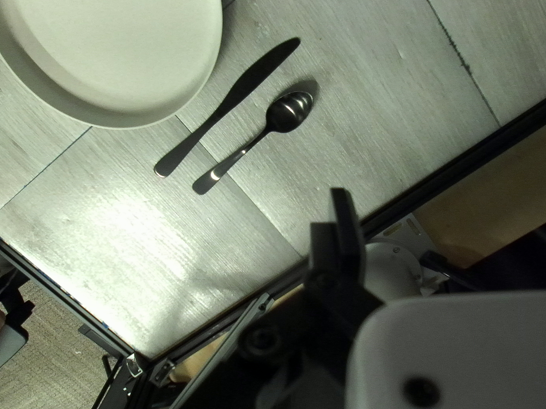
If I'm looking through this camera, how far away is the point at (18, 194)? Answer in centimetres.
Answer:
55.8
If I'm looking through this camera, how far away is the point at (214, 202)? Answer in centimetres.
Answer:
55.0
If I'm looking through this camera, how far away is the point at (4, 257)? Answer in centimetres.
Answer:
60.9
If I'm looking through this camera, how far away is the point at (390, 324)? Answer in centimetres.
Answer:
7.8
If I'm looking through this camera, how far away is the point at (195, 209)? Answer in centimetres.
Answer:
55.6
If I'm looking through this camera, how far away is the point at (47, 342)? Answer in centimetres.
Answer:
193.9
